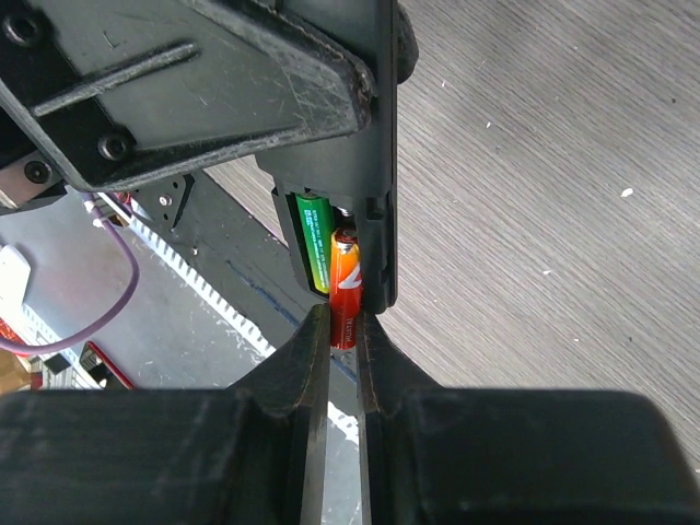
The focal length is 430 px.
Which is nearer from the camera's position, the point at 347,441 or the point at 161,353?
the point at 347,441

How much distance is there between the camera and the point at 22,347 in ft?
1.05

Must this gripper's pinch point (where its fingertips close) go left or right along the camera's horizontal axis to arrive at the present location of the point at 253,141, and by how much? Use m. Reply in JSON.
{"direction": "left", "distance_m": 0.019}

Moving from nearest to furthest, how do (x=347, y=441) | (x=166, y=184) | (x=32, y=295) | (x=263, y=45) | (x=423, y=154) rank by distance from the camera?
(x=263, y=45) → (x=423, y=154) → (x=166, y=184) → (x=347, y=441) → (x=32, y=295)

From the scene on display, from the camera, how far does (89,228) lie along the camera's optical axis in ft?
1.58

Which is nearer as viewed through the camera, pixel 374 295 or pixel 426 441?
pixel 426 441

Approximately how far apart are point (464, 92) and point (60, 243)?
0.52 meters

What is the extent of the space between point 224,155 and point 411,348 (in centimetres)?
26.4

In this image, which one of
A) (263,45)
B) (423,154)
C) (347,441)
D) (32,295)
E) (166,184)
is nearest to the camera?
(263,45)

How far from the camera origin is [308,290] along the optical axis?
0.15 m

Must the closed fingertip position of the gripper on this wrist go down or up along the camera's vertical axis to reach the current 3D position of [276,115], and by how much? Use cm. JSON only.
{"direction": "up", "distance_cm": 4.8}

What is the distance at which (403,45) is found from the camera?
87 millimetres

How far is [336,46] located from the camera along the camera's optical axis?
78 millimetres

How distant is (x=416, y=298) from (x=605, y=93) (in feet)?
0.56

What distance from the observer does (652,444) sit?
0.03 metres

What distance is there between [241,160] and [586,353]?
28.1 centimetres

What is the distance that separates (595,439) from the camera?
0.103 ft

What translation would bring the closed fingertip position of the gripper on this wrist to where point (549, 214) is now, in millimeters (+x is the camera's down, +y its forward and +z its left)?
(-45, 95, -116)

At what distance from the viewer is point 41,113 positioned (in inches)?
3.89

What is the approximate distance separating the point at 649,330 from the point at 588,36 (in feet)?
0.54

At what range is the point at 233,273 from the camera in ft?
1.30

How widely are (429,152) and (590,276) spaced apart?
11.9 centimetres

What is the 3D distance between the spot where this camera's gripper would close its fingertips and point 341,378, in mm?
251

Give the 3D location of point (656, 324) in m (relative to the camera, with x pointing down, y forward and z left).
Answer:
(0.035, 0.241, -0.174)

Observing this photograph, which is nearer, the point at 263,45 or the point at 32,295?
the point at 263,45

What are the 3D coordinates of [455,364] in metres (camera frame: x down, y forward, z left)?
(0.077, 0.321, -0.078)

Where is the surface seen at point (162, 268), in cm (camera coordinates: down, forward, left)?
(0.7, 44.6, 19.8)
